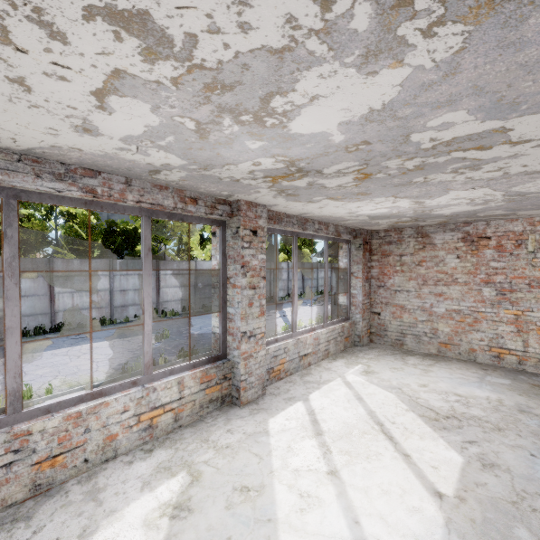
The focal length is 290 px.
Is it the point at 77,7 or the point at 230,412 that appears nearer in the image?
the point at 77,7

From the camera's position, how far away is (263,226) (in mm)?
4787

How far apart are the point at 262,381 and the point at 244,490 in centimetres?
205

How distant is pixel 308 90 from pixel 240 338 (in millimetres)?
3502

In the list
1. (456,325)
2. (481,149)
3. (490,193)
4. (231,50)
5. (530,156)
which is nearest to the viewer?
(231,50)

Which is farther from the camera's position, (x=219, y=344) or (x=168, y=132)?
(x=219, y=344)

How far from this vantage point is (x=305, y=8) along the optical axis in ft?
3.79

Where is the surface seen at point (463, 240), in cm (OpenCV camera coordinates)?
(451, -69, 686)

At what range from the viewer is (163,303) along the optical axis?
764 inches

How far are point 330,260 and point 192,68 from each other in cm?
3783

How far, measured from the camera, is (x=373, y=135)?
89.3 inches

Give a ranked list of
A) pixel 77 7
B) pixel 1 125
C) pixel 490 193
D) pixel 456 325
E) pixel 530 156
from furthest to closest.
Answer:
pixel 456 325 > pixel 490 193 > pixel 530 156 > pixel 1 125 > pixel 77 7

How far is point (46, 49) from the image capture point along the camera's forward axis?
1348mm

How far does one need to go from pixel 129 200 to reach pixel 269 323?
14313 millimetres

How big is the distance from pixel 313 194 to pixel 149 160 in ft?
7.25

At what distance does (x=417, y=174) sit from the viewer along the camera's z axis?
3.23m

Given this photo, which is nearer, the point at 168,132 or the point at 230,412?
the point at 168,132

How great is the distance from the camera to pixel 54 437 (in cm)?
278

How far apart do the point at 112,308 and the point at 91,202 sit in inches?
629

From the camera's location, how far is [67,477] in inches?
113

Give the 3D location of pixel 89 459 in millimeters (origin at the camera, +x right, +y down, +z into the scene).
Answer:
(-1927, 2022, 3011)

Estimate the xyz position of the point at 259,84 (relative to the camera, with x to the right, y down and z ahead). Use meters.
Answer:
(-0.06, -1.03, 1.63)

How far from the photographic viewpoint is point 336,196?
4268mm
